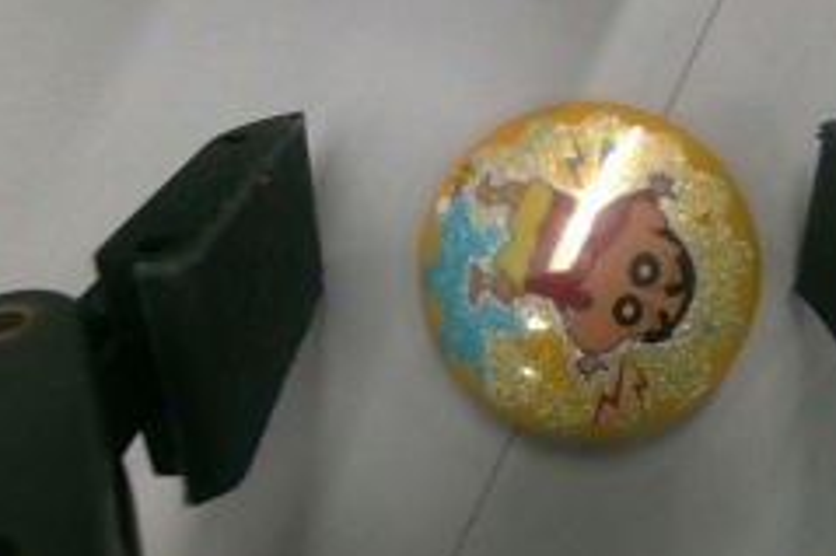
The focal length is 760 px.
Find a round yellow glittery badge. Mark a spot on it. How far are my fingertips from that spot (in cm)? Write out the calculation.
Where the fingertips would meet: pixel (544, 208), depth ≈ 10.8 cm
Round yellow glittery badge: pixel (589, 257), depth ≈ 9.6 cm
Ahead = object depth - fingertip depth = 9.6 - 10.8 = -1.2 cm
Right of the fingertips ≈ 0.5 cm
Down from the fingertips ≈ 0.7 cm
Straight-line distance = √(ahead² + right² + down²) = √((-1.2)² + 0.5² + 0.7²) = 1.5 cm
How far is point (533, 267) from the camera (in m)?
0.10
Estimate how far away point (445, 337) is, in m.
0.10
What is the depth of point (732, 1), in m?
0.11
